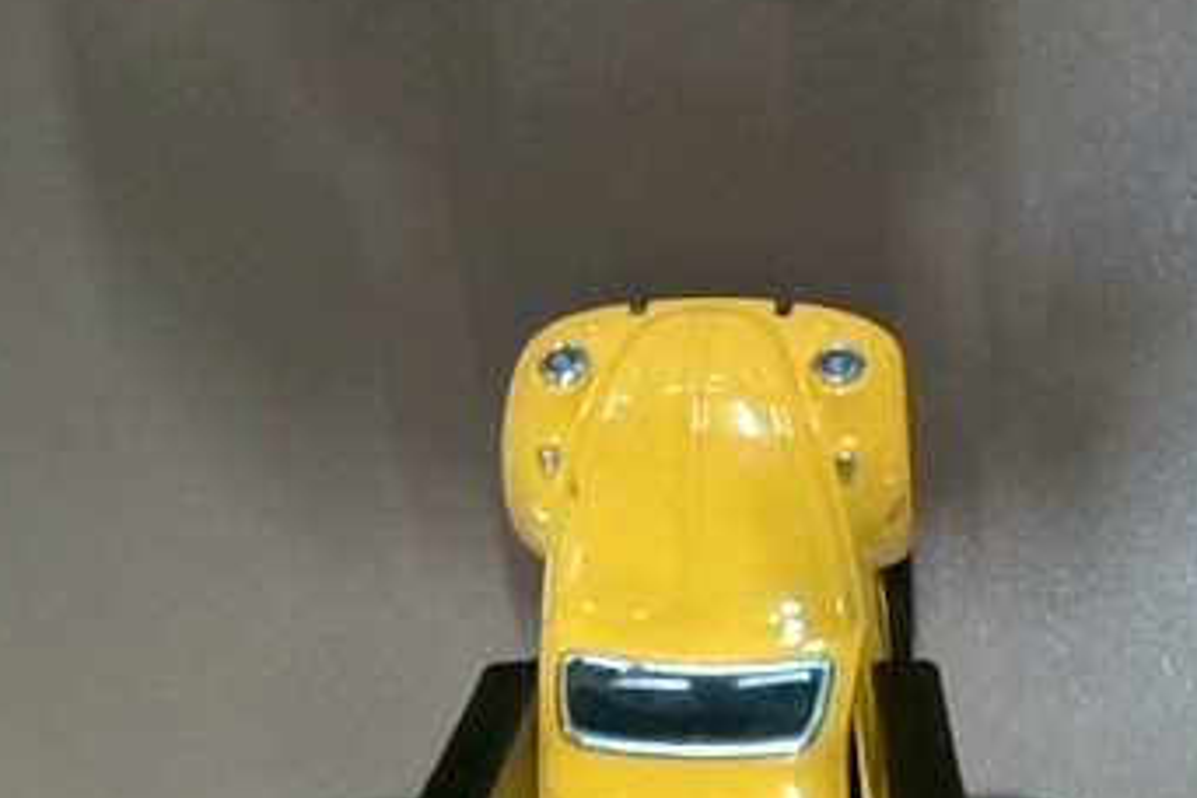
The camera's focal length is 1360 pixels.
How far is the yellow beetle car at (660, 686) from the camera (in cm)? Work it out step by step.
Actual size ≈ 3.4 cm
Edge pixels: (539, 694), (868, 675)
Size in pixels = sqrt((868 - 539)^2 + (694 - 675)^2) = 330 px
Depth = focal length * actual size / size in pixels = 1360 * 3.4 / 330 = 14.0 cm
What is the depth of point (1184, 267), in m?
0.156
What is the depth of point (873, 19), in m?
0.153
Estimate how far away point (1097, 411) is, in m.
0.161
